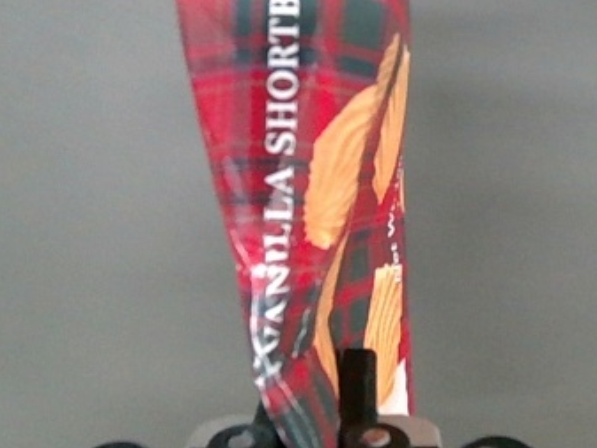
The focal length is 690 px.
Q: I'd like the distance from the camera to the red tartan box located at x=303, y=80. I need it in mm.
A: approximately 118 mm
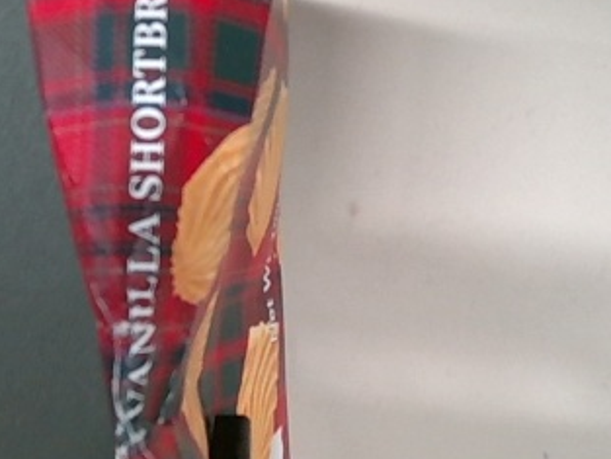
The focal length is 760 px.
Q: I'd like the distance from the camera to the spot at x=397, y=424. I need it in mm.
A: approximately 246 mm
